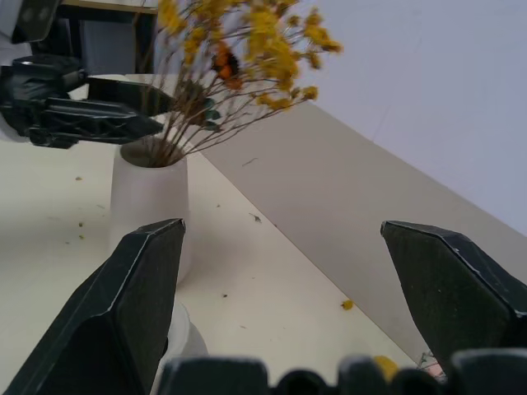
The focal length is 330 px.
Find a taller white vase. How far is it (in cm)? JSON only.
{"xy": [149, 195], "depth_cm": 26.1}
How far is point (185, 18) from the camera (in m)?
0.197
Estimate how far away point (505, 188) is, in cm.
53.9
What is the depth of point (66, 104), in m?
0.197
